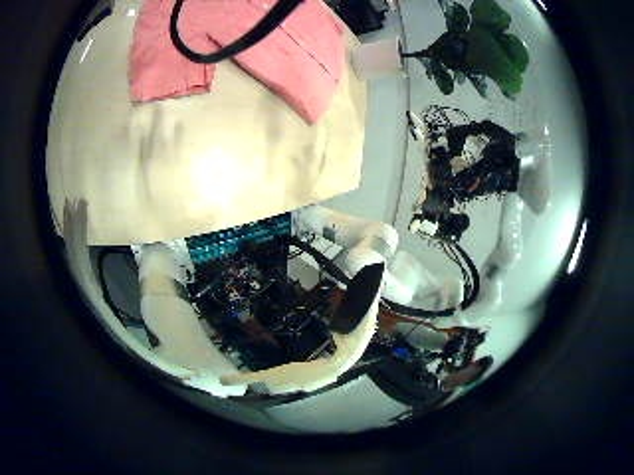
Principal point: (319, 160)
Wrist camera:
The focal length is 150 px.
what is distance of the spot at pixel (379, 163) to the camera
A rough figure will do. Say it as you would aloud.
one thousand one hundred twenty-seven millimetres
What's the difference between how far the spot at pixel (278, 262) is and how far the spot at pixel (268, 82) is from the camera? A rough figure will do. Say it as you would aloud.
one hundred sixty-four millimetres
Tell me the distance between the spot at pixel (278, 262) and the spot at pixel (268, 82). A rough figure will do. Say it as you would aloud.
five hundred fifty-three millimetres
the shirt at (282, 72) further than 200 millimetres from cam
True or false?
true
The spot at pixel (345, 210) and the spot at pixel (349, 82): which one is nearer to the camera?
the spot at pixel (349, 82)
